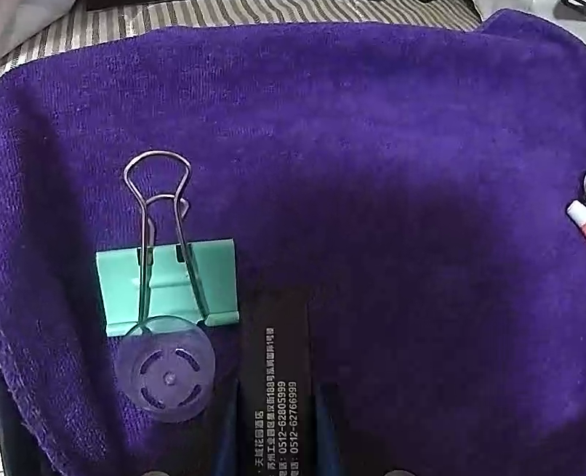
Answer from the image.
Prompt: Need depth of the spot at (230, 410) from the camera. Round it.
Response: About 11 centimeters.

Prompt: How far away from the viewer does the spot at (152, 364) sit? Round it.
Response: About 12 centimeters.

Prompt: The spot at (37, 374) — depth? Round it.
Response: About 10 centimeters.

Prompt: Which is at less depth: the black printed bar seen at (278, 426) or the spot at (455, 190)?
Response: The black printed bar seen at (278, 426).

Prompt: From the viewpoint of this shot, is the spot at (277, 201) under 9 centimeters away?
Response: Nope.

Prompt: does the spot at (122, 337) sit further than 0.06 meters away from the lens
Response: Yep.

